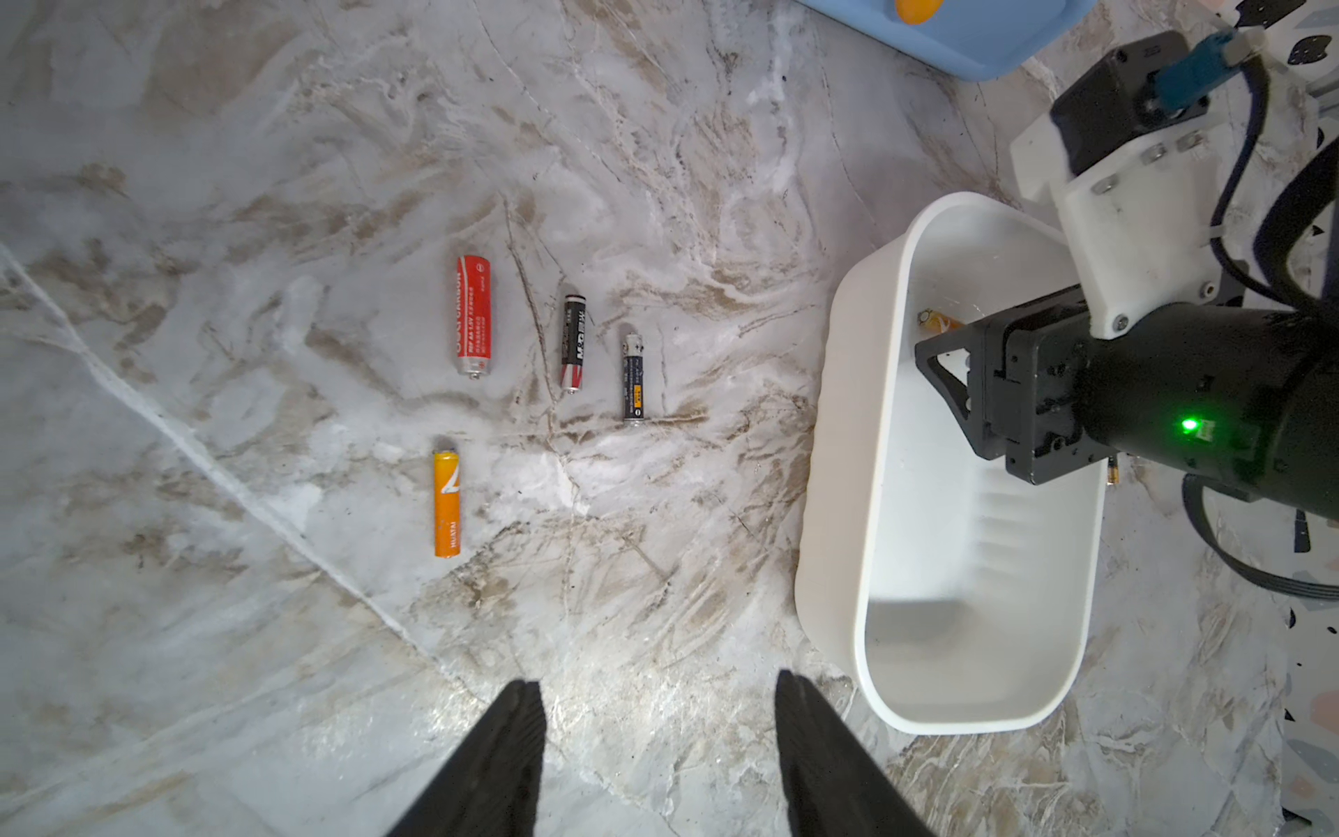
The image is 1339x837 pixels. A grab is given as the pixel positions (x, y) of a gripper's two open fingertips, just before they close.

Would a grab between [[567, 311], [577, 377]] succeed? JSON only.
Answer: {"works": false, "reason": "too_narrow"}

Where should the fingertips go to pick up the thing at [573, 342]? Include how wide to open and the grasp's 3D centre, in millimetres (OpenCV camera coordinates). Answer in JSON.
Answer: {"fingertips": [[538, 344], [605, 349]], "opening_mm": 32, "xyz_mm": [-43, -40, 227]}

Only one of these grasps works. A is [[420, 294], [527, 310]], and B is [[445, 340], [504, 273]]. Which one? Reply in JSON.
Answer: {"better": "A", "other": "slips"}

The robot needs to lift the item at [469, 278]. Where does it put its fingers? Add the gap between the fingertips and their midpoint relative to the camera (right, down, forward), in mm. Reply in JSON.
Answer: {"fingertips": [[432, 317], [515, 323]], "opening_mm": 35, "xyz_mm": [-84, -49, 211]}

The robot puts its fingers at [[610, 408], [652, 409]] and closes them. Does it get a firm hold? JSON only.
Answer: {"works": true}

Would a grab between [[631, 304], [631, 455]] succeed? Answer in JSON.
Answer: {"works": true}

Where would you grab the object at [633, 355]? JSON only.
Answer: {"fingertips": [[601, 378], [660, 382]]}

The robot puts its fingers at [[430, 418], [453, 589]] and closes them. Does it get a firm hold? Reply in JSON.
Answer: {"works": true}

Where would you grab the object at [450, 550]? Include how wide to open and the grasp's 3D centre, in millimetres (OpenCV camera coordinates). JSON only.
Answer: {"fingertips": [[409, 505], [483, 502]], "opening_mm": 30, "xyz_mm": [-95, 28, 209]}

